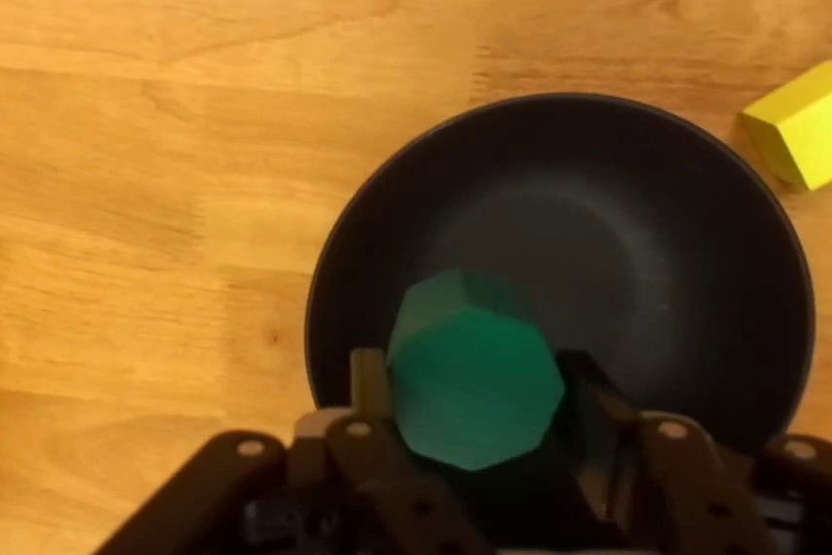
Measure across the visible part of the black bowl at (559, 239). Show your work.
Real size ≈ 15.8 cm
Edges: (329, 237), (812, 289)
Size in the image = √((812 - 329)² + (289 - 237)²) = 486 px
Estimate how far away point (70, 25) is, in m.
0.307
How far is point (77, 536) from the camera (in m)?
0.385
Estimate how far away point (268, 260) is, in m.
0.326
